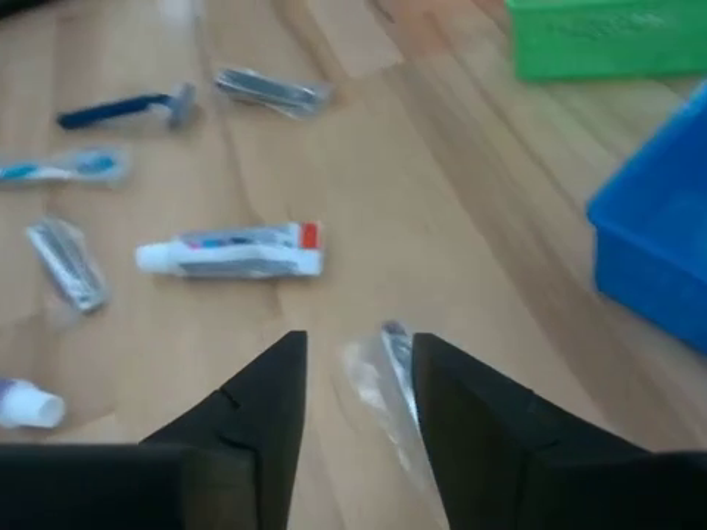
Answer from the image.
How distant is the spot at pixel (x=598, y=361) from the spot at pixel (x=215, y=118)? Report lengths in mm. 282 mm
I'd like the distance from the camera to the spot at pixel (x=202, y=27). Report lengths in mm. 412 mm
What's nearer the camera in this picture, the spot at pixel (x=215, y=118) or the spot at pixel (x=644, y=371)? the spot at pixel (x=644, y=371)
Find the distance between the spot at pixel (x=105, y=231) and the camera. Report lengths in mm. 292 mm
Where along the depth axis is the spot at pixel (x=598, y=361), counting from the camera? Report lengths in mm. 209 mm
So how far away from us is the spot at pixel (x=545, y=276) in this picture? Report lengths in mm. 234 mm
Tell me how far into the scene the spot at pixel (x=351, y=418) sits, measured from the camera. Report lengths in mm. 209 mm
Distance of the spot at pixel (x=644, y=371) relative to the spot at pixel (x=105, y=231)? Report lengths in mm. 298 mm
